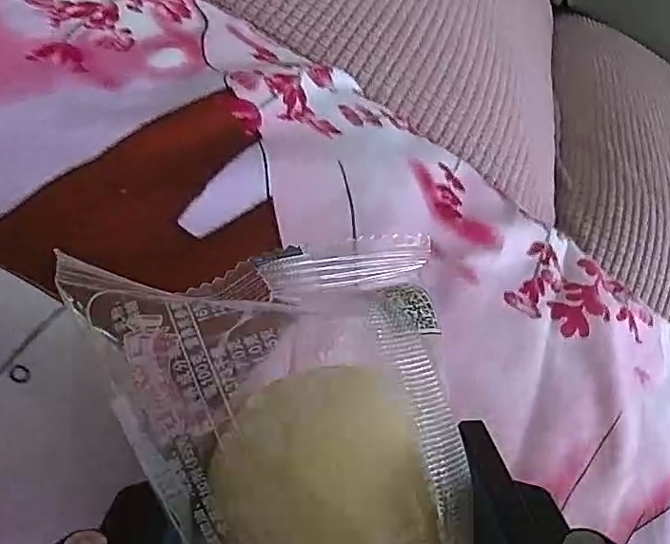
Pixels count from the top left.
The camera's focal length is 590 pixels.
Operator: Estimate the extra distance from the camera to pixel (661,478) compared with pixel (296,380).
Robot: 11.3 centimetres
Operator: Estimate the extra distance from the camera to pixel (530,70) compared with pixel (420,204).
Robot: 22.5 centimetres
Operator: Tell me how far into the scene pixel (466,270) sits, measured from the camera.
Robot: 22.0 centimetres
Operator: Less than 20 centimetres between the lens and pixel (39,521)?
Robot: Yes
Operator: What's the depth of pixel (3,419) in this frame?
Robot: 11.0 centimetres
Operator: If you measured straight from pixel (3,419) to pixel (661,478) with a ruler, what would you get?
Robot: 23.9 centimetres
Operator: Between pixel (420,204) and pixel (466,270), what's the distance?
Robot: 3.1 centimetres
